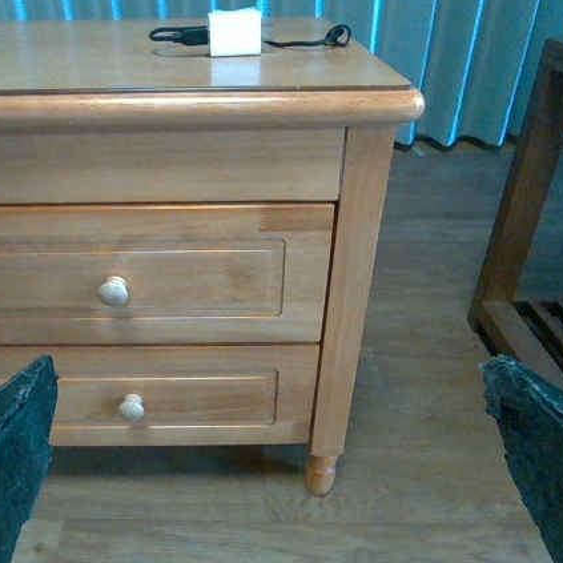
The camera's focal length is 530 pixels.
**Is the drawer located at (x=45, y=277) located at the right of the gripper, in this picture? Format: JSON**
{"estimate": false}

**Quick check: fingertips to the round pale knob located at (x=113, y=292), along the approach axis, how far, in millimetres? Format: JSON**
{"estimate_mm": 291}

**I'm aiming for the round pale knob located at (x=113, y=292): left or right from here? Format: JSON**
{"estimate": "left"}

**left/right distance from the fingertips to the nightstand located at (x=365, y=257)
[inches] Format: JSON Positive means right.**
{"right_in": 4.6}

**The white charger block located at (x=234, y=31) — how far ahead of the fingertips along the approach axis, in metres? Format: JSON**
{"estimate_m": 0.430}

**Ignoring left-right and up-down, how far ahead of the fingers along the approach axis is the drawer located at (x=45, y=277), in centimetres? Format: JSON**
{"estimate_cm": 31.3}

